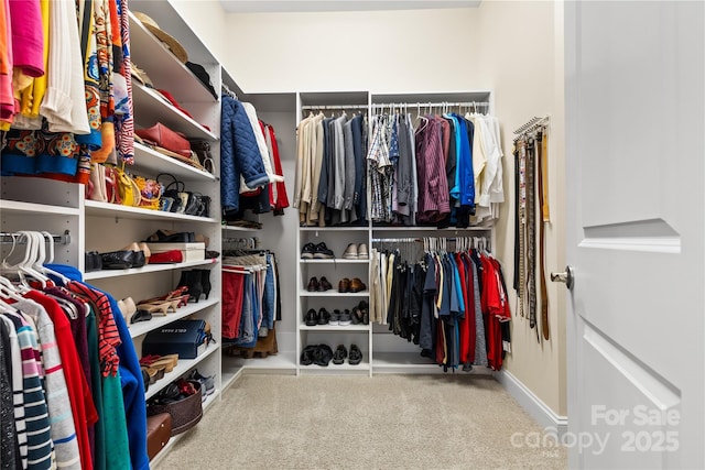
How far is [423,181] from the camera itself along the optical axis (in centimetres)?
254

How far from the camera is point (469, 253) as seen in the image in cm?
262

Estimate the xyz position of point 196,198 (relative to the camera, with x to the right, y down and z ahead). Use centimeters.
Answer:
(-91, -21, 206)

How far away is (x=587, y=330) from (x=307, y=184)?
2.05 meters

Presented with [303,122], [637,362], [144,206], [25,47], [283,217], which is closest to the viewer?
[637,362]

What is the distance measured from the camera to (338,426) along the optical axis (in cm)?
194

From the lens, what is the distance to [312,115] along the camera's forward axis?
9.04ft

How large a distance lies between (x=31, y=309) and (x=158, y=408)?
41.8 inches

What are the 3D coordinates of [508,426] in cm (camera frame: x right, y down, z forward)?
(86, 105, 194)

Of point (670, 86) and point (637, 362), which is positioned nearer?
point (670, 86)

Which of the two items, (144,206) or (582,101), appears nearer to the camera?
(582,101)

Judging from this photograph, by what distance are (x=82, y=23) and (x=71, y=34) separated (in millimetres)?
110

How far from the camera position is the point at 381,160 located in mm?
2504

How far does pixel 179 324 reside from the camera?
2098 mm

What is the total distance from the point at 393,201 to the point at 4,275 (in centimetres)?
201

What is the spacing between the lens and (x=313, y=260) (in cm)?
273

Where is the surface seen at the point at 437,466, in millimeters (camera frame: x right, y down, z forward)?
(386, 1046, 1600)

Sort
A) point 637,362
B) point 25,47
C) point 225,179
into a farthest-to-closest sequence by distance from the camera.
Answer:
point 225,179, point 25,47, point 637,362

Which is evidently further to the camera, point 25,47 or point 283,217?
point 283,217

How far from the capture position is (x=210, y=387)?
221cm

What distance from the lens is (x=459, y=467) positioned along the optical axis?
5.23 ft

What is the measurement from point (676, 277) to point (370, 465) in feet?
5.02

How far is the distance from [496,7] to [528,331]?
2324 mm
